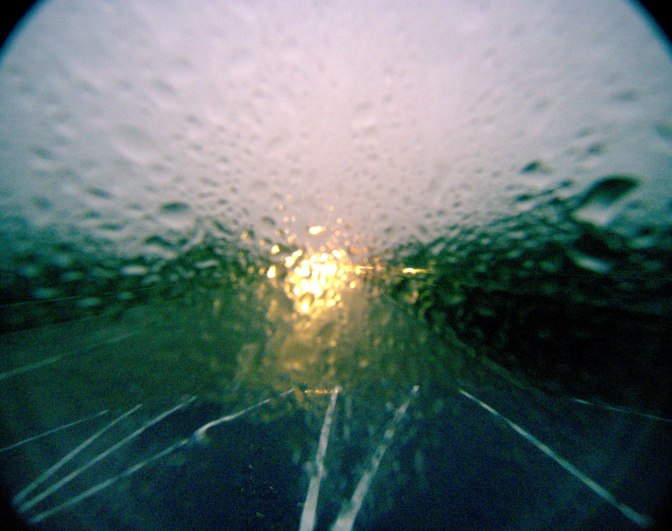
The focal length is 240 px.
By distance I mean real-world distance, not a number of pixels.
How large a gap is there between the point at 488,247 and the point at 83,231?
256 ft

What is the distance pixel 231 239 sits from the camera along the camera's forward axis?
30705 mm

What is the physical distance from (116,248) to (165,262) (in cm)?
4732

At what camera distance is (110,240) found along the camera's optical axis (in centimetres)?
5723

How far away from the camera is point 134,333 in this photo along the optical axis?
262 inches

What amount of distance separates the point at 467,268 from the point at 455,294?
2975 centimetres

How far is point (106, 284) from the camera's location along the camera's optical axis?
5205cm

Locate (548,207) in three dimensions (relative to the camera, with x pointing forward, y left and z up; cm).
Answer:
(2687, -2411, 691)

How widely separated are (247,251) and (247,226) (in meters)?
4.41

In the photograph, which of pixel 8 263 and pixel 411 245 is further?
pixel 411 245

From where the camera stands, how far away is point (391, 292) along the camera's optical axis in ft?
43.6

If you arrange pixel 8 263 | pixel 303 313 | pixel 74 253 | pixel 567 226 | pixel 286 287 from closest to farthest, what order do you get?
pixel 303 313, pixel 286 287, pixel 567 226, pixel 8 263, pixel 74 253

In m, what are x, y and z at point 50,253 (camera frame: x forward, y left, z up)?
(43.16, 52.43, 2.69)

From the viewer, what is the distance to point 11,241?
39.4 m

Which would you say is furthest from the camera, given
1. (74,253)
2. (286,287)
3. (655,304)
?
(74,253)

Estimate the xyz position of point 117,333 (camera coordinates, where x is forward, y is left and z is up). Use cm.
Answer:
(669, 623, -185)

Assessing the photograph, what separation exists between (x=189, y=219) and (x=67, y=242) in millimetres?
43228

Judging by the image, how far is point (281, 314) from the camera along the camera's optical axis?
27.7 feet

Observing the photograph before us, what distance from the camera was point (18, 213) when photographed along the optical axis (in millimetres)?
40556

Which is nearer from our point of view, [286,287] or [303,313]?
[303,313]

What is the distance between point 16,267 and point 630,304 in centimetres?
6421

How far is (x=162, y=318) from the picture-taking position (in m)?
8.61

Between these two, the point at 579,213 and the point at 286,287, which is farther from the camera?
the point at 579,213
